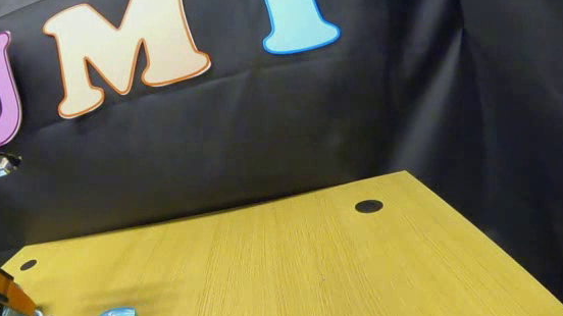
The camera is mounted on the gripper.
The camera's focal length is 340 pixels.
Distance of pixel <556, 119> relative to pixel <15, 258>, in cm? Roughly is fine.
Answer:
146
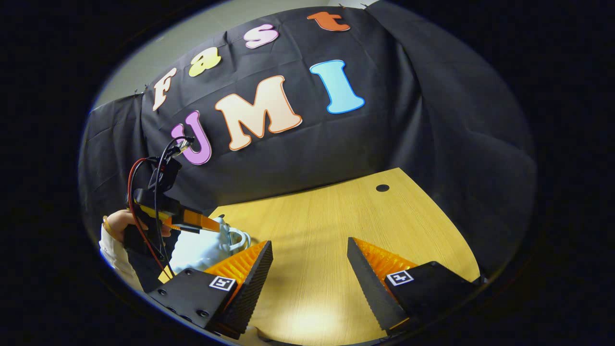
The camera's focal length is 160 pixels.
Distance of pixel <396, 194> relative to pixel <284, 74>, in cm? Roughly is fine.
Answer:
77
